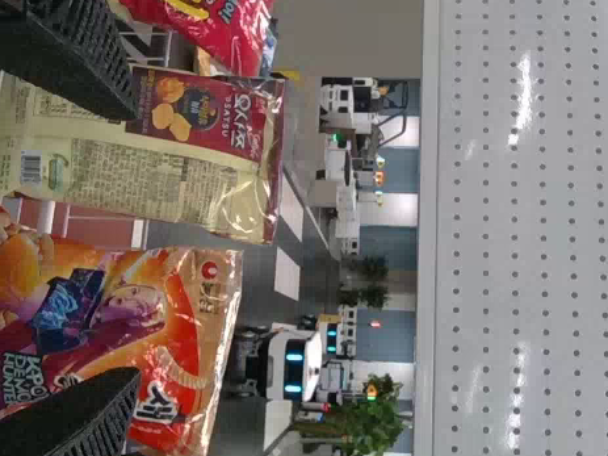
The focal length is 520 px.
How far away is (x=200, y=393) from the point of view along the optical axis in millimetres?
397

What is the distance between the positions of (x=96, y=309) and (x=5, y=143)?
0.487 feet

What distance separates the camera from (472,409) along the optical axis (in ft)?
1.38

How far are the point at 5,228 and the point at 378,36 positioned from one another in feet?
6.89

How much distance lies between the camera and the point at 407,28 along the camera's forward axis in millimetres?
2166

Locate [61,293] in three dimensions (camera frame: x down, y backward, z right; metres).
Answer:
(0.049, -0.391, -0.177)

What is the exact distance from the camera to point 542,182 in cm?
44.8

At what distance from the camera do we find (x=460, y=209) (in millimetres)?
447

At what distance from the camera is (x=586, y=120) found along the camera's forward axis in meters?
0.45

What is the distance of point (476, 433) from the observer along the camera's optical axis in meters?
0.42

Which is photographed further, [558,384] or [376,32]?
[376,32]

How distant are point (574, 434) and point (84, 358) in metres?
0.39

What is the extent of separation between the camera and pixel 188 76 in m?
0.45

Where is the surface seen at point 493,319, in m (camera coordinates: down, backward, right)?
(0.079, -0.432, 0.162)

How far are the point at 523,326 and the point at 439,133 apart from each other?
18.5 centimetres

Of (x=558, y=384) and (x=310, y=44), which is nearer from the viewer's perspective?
(x=558, y=384)

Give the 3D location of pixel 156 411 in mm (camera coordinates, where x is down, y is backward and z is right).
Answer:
(136, -386, -108)

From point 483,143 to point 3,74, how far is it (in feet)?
1.34

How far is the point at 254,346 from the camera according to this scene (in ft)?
15.24

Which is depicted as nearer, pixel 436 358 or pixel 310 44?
pixel 436 358

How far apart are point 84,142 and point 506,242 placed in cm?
35.6
